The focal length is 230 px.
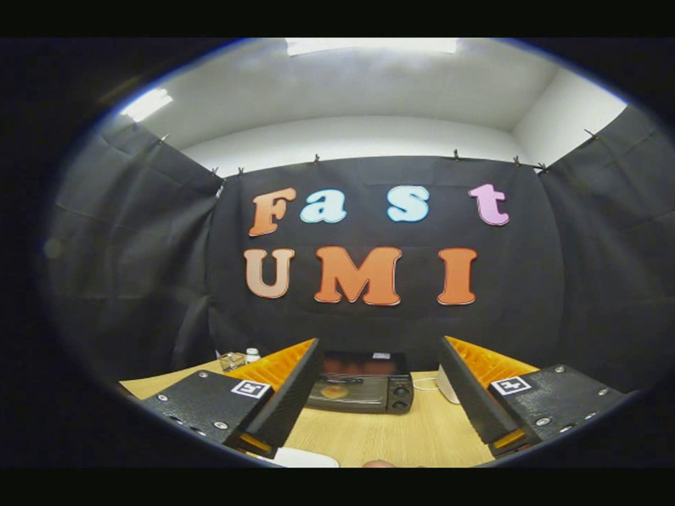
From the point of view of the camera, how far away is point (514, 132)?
1.36 m

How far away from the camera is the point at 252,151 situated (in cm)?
174.9

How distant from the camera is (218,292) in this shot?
1.07 meters

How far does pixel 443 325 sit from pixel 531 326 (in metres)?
0.39

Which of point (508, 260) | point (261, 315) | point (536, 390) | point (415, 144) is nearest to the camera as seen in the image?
point (536, 390)

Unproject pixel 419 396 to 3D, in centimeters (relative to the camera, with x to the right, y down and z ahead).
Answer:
(20.4, 45.3, 48.7)

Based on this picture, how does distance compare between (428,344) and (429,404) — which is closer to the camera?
(429,404)

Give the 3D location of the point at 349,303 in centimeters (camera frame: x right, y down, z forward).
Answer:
(4.0, 22.2, 86.0)

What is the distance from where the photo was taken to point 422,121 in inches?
61.15

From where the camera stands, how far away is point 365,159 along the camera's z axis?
100.7 centimetres

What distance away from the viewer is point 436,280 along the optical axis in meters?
0.79

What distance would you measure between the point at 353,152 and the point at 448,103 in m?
0.97

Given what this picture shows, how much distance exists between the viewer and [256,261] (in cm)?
102.9

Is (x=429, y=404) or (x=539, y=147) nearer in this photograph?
(x=429, y=404)

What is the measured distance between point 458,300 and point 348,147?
145.8 cm

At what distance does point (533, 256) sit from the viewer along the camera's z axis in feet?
2.27

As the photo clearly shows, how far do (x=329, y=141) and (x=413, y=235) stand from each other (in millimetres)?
1273
